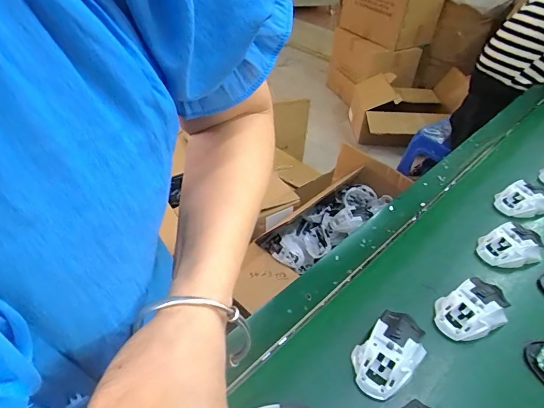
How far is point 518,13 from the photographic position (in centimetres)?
111.0

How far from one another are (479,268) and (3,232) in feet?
2.00

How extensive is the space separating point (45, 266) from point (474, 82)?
1.38 metres

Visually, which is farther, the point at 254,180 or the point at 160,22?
the point at 254,180

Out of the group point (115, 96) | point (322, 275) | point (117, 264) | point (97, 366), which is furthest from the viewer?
point (322, 275)

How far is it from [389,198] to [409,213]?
1.312ft

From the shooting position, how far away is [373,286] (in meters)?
0.62

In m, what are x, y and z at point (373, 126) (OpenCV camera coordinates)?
(0.547, -0.421, 2.078)

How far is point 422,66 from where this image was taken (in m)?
2.14

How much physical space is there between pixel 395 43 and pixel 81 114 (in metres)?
2.14

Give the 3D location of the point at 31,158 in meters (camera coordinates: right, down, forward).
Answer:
(-0.082, -0.016, 0.130)

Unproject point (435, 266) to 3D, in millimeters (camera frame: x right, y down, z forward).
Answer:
(267, 102, 626)

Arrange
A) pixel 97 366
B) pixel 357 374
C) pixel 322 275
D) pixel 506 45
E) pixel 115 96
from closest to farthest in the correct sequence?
pixel 115 96
pixel 97 366
pixel 357 374
pixel 322 275
pixel 506 45

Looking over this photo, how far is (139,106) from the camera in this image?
159 mm

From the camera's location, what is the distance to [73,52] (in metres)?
0.14

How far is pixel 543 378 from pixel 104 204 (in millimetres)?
534

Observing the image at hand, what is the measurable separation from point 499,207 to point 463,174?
12.1cm

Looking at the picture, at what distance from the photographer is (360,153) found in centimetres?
112.1

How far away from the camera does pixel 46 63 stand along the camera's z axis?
0.424ft

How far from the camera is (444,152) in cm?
139.2

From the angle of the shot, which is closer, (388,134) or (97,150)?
(97,150)

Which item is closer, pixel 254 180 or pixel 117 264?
pixel 117 264

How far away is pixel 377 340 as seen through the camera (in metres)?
0.45
